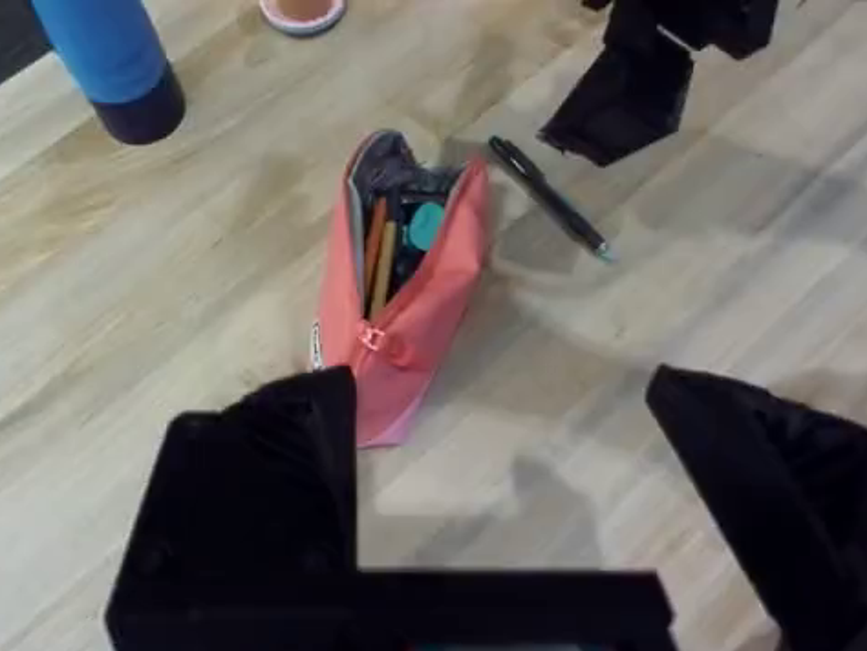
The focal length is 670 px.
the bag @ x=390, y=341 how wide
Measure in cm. 10.0 centimetres
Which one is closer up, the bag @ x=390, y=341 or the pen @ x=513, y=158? the bag
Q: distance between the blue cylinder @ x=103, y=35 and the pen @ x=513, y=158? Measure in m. 0.325 metres
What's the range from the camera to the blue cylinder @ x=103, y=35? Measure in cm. 46.9 centimetres
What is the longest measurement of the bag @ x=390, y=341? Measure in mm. 220 millimetres
